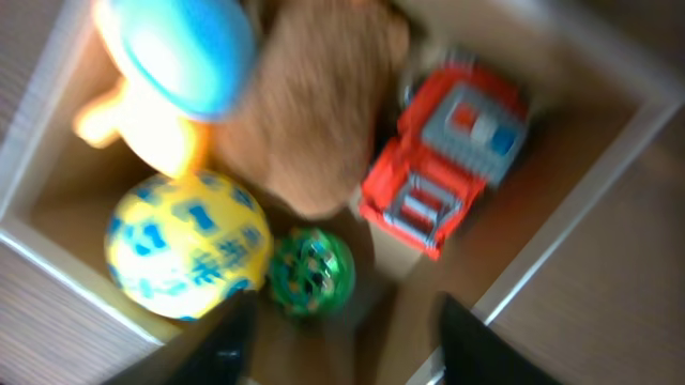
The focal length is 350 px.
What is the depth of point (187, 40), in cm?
11.7
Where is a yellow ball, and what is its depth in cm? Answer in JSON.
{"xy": [188, 241], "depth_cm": 13.7}
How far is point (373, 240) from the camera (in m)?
0.227
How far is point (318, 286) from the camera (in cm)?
19.8
